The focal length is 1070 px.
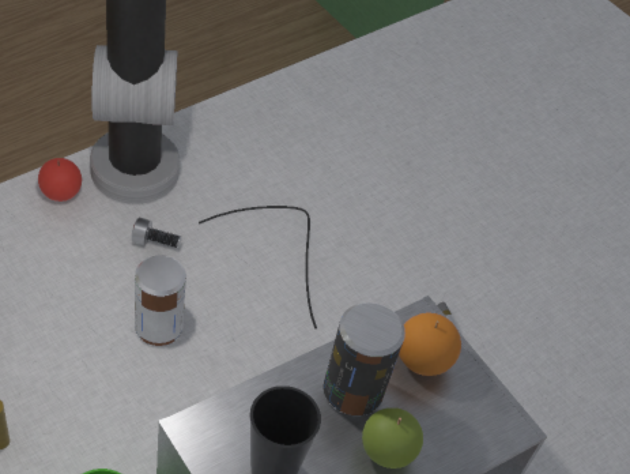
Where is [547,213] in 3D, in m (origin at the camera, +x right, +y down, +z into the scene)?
(0.359, -0.036, 1.698)

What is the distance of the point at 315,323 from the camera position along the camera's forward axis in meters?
1.495

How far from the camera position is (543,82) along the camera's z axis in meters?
1.899

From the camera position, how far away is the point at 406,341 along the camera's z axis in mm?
1158

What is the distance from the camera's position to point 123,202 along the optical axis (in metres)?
1.591

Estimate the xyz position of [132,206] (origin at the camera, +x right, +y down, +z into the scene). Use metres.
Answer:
(-0.273, -0.046, 1.594)

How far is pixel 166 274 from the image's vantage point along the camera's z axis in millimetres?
1366

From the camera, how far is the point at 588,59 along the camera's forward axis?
1956mm

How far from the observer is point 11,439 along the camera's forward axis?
1.317 meters

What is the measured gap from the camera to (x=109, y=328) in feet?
4.743

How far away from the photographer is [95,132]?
2.718m
